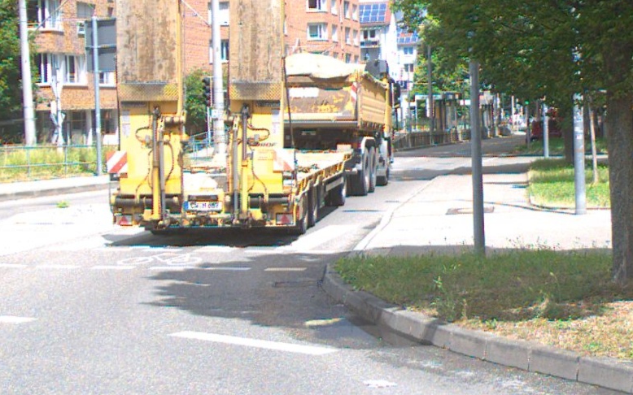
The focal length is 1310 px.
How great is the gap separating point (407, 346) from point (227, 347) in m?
1.38

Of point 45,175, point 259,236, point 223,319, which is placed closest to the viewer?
point 223,319

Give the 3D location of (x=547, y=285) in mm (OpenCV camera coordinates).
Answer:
(1993, 726, 11245)

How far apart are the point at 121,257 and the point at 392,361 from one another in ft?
28.8

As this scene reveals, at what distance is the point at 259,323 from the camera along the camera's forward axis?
449 inches

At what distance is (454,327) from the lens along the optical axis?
9.81m

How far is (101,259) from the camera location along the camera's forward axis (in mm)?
17197

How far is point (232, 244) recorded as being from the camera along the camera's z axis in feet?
61.5

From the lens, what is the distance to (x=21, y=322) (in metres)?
11.8

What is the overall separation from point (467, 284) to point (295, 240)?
7.68 meters

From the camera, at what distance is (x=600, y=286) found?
1060 cm

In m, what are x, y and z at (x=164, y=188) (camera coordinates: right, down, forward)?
(-2.02, -0.11, 17.86)

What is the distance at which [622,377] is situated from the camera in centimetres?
798

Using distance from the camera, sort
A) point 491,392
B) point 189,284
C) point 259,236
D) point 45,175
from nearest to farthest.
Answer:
point 491,392
point 189,284
point 259,236
point 45,175

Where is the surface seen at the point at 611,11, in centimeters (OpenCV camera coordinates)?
(216, -130, 949)

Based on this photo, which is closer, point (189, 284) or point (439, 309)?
point (439, 309)

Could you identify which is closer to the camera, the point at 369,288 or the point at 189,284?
the point at 369,288

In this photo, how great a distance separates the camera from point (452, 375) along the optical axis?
28.9 feet

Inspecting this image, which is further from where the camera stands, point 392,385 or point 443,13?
point 443,13

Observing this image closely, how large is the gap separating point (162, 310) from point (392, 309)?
2.46 meters

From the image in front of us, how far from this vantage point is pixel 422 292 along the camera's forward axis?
11.3m

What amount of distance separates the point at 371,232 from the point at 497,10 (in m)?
10.7

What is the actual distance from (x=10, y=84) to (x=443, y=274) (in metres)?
56.6
